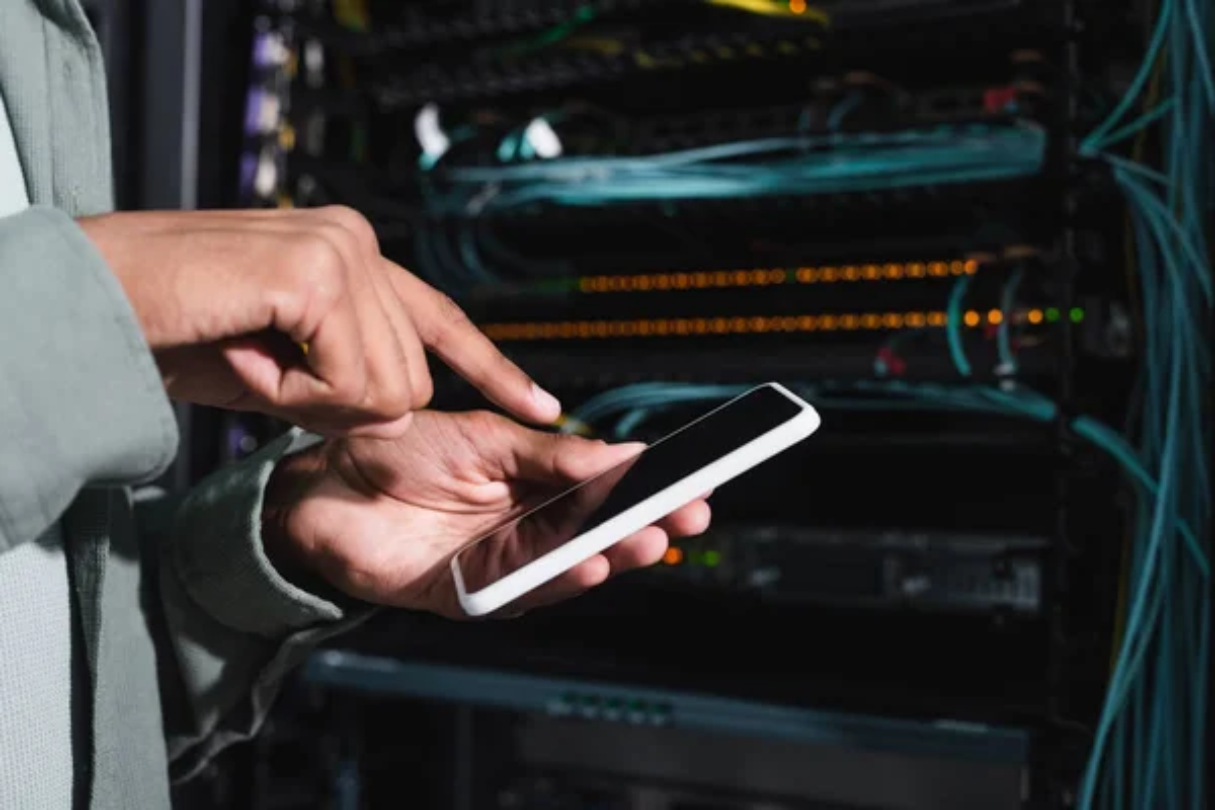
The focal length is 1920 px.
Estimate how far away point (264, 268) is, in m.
0.55
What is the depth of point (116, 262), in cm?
54.1
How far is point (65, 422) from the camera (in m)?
0.53
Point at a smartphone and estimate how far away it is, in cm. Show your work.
Pixel: (630, 497)
Edges: (456, 594), (808, 403)
Apparent size = √((808 − 456)² + (594 − 403)²) = 400 px
Physical size ≈ 13.3 cm
Distance = focal length × physical size / apparent size = 1920 × 13.3 / 400 = 63.8 cm
